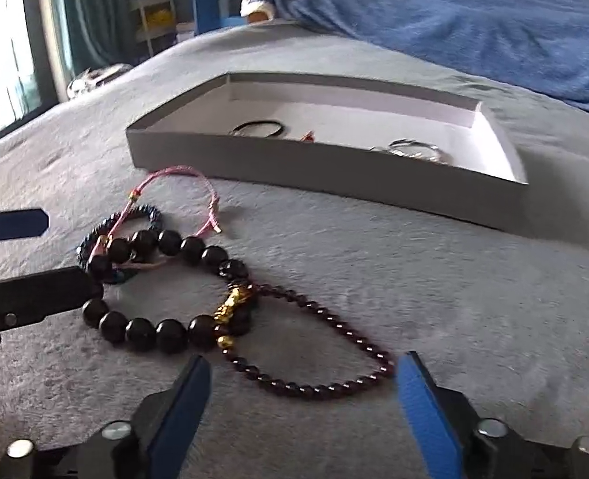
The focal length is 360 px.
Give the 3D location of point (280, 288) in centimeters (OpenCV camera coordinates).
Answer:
(-0.7, 2.2, 16.2)

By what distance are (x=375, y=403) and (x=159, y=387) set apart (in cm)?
8.5

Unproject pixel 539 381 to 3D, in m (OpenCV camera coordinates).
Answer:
(0.110, 0.061, 0.122)

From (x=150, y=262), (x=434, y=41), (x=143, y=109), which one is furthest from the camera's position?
(x=434, y=41)

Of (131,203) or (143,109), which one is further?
(143,109)

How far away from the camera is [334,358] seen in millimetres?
139

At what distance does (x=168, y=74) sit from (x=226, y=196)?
1.395 feet

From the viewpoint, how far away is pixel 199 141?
233 mm

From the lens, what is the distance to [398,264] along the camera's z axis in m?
0.183

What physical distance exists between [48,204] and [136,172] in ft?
0.269

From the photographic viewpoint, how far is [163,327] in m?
0.140

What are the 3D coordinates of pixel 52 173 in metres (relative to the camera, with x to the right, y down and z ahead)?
(-0.239, -0.071, 0.289)

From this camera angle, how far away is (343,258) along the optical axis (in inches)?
7.33

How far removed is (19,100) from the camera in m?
1.495

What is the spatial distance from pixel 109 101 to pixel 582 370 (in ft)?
1.900

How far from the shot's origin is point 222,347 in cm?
13.4

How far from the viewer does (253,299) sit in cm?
16.0

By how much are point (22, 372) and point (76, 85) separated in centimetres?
186.3

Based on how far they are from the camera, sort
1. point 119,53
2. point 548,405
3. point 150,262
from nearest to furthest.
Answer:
point 548,405, point 150,262, point 119,53

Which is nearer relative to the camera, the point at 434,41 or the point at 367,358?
the point at 367,358

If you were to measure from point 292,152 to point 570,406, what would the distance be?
20.9cm

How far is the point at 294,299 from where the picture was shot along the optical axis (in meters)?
0.159

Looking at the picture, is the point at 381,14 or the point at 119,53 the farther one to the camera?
the point at 119,53
